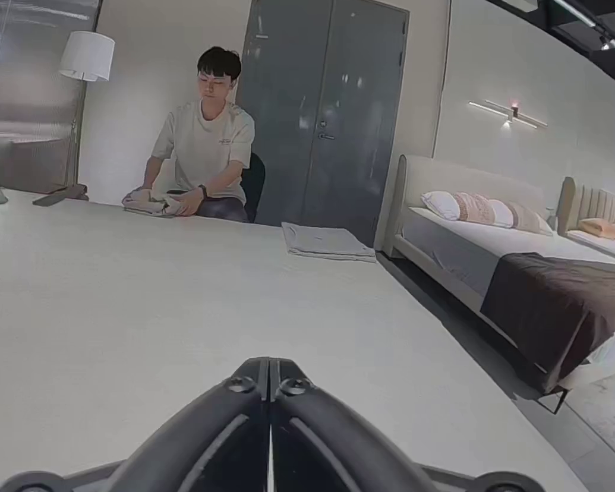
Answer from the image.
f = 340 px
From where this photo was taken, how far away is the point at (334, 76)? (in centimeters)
266.2 cm

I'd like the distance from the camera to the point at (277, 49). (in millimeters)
2504 mm

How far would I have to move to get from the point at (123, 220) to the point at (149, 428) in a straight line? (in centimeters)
89.9 cm

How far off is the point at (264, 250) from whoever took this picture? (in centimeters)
102.9 cm

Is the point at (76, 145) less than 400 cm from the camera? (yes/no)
yes

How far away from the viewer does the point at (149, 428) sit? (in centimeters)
33.0 cm

